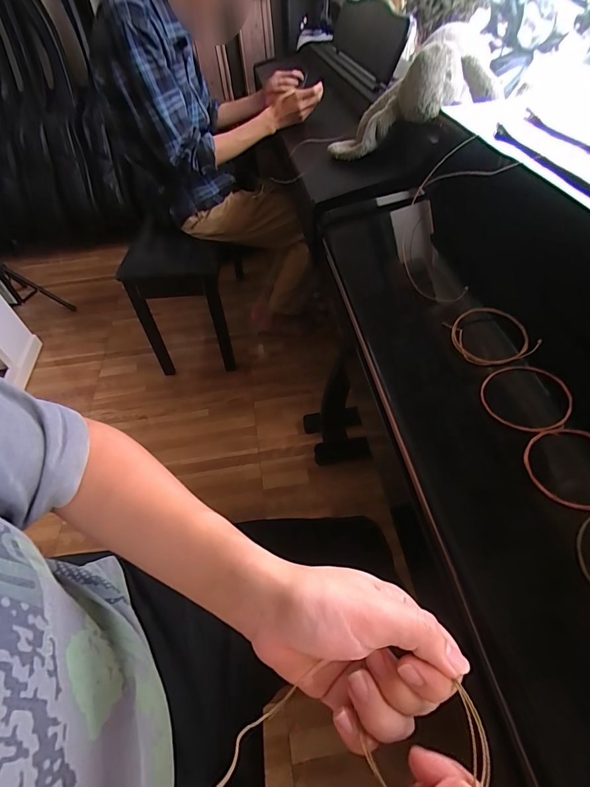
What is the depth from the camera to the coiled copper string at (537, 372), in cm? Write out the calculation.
Opposite edges: (479, 397), (572, 397)
Real size across the view ≈ 8.5 cm
Apparent size = 572 - 479 = 93 px
Focal length ≈ 370 px
Depth = focal length × real size / apparent size = 370 × 8.5 / 93 = 33.8 cm
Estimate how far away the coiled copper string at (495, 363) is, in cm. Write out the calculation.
Opposite edges: (451, 340), (542, 341)
Real size across the view ≈ 9.5 cm
Apparent size = √((542 - 451)² + (341 - 340)²) = 91 px
Depth = focal length × real size / apparent size = 370 × 9.5 / 91 = 38.6 cm
